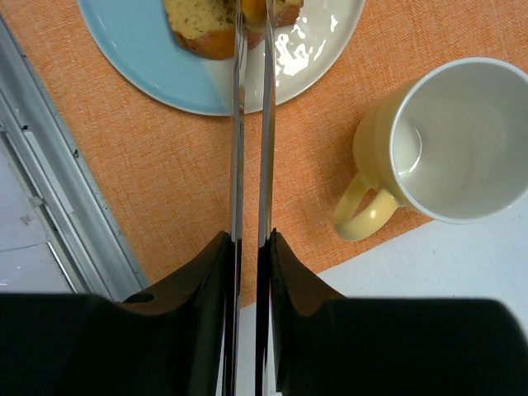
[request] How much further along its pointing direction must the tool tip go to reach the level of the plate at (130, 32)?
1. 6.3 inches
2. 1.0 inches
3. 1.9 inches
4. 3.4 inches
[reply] 1
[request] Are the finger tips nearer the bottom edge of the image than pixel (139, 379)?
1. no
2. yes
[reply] 1
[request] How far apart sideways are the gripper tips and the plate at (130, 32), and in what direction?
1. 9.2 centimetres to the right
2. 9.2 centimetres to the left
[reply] 2
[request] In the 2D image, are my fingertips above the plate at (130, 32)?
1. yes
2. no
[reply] 2
